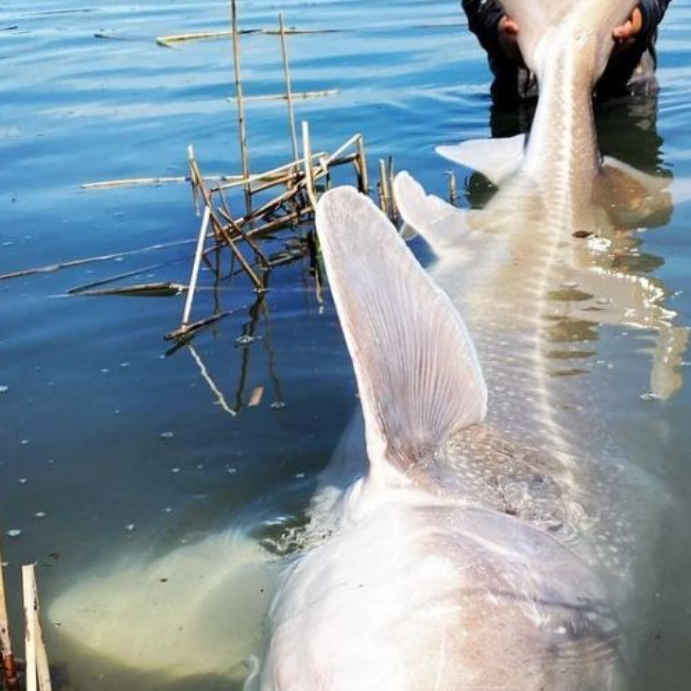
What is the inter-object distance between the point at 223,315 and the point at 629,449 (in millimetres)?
2222

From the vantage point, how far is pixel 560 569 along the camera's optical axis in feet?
9.64

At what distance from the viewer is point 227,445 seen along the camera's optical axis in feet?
13.6

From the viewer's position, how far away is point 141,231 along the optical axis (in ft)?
21.7

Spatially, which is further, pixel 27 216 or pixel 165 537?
pixel 27 216

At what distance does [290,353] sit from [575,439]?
1.58 meters

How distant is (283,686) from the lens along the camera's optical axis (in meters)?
2.68

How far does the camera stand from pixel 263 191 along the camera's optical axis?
23.9 ft

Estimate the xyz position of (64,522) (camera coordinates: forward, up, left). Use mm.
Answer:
(3681, -534, 841)

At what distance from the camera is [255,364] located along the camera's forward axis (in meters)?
4.87

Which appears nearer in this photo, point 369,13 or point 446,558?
point 446,558

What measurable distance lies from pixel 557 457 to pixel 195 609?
1140 millimetres

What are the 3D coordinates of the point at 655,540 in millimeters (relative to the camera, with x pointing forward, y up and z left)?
(3239, -531, -847)

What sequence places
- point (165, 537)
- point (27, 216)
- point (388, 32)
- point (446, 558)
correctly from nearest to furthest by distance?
point (446, 558) < point (165, 537) < point (27, 216) < point (388, 32)

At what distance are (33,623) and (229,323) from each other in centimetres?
283

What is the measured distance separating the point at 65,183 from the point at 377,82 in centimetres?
336

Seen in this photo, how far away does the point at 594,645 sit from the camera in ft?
8.92

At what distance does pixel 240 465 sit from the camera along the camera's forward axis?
13.1 feet

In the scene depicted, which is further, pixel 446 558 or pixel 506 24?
pixel 506 24

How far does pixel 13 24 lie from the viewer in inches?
542

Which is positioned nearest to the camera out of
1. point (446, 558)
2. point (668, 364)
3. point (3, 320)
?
point (446, 558)

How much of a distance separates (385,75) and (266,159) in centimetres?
269

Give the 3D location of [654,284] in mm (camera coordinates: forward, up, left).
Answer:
(5275, 266, -1346)
